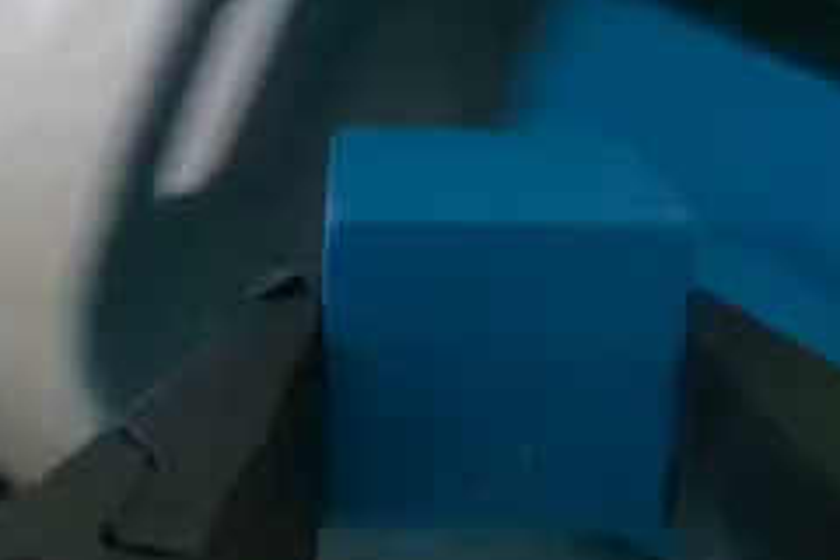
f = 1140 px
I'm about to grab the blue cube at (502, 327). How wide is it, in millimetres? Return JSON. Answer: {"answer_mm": 29}
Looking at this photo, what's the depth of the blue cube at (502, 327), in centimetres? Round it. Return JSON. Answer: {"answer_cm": 9}
